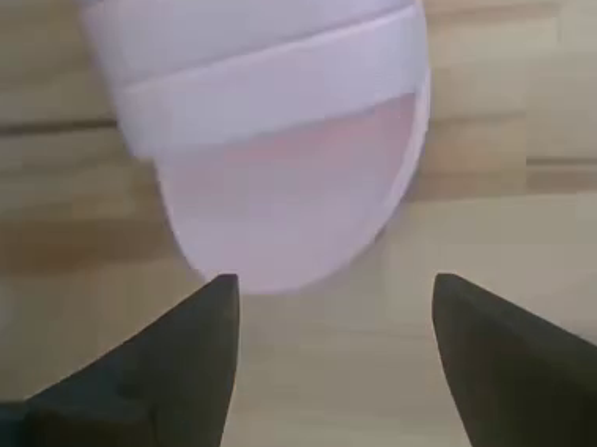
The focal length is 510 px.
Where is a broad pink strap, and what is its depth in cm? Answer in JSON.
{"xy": [315, 81], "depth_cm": 14.4}
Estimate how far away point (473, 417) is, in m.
0.09
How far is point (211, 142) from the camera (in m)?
0.15
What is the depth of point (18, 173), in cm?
22.7
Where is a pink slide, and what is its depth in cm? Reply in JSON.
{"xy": [255, 18], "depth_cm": 13.6}
